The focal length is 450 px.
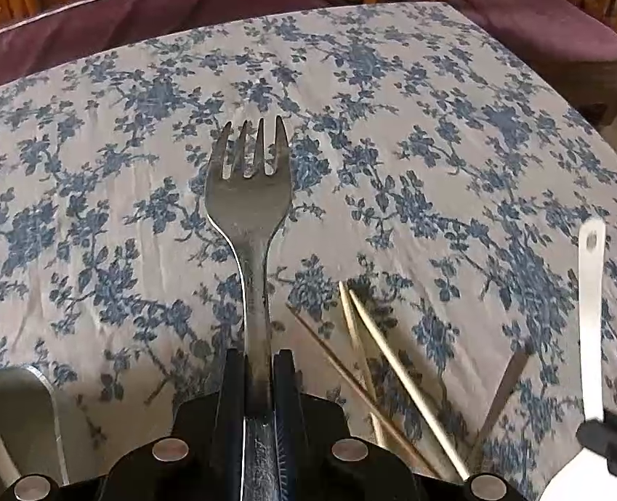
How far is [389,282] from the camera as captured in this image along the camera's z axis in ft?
0.988

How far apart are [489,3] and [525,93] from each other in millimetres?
517

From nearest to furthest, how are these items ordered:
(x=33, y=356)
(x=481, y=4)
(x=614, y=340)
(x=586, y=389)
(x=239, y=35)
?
(x=586, y=389)
(x=33, y=356)
(x=614, y=340)
(x=239, y=35)
(x=481, y=4)

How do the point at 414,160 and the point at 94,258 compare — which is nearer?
the point at 94,258

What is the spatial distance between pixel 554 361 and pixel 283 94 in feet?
1.106

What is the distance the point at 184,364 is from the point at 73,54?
0.714 metres

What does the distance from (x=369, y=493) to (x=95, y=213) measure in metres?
0.322

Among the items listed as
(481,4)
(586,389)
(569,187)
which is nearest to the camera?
(586,389)

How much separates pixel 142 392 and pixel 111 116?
28.5cm

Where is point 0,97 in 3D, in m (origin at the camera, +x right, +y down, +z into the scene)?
(-0.373, -0.192, 0.430)

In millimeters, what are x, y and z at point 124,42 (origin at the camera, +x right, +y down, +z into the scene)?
(-329, -386, 708)

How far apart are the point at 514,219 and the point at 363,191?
0.128 meters

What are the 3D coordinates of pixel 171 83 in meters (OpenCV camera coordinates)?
(-0.141, -0.177, 0.432)

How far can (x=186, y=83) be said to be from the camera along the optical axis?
43.3 centimetres

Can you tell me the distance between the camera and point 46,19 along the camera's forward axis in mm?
796

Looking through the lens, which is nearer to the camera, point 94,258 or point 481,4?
point 94,258

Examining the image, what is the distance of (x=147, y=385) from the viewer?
0.249m

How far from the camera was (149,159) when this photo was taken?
36.3cm

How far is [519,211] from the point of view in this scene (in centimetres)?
34.5

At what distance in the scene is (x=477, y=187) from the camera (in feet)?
1.179

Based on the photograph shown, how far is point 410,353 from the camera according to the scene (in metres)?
0.271

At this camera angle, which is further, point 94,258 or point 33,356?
point 94,258

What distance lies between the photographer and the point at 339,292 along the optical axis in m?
0.295
